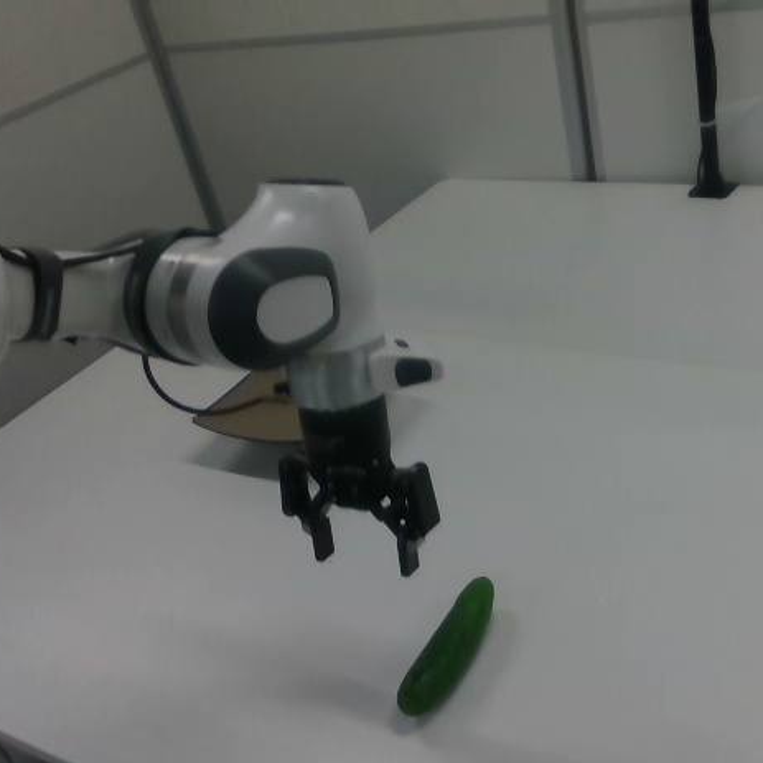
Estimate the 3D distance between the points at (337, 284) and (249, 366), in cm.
9.9
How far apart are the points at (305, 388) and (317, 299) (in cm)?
9.7
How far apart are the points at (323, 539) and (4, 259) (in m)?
0.42
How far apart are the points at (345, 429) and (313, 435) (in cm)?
3.0
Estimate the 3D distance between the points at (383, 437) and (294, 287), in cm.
17.7
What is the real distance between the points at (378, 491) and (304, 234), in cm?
23.5
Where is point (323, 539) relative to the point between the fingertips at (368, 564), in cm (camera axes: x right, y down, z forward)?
-4.2, -2.1, 0.9
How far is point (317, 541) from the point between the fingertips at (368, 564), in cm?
5.1
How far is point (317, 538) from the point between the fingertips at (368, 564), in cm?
5.2
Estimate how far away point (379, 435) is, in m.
0.85
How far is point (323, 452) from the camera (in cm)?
83.4
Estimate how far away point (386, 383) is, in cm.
82.5
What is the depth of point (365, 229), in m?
0.80
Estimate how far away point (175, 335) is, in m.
0.73
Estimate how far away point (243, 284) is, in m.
0.70
